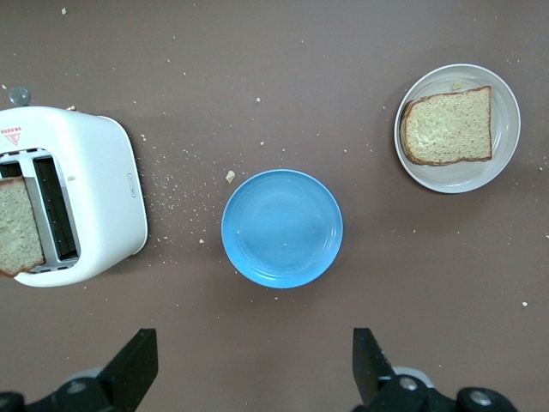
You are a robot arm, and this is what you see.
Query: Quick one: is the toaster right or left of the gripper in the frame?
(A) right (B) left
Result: B
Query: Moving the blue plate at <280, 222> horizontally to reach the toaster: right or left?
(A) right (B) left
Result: B
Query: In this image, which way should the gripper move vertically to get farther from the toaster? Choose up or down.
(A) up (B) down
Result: B
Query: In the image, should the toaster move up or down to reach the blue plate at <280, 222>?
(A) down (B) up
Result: A
